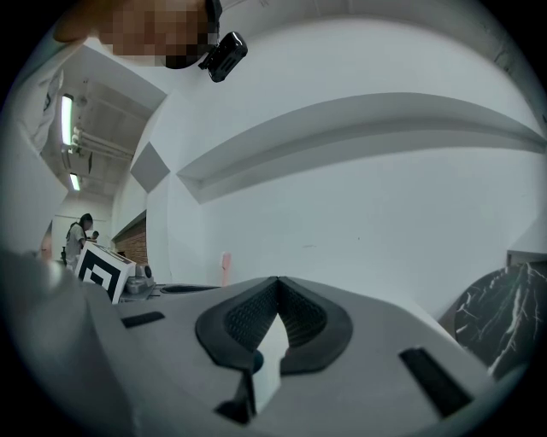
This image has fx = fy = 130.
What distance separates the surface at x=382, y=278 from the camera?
14 inches
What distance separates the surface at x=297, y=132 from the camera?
17 inches
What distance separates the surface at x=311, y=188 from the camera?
18 inches
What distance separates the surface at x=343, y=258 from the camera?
16 inches
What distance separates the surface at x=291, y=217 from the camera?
19 inches
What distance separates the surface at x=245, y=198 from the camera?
22 inches
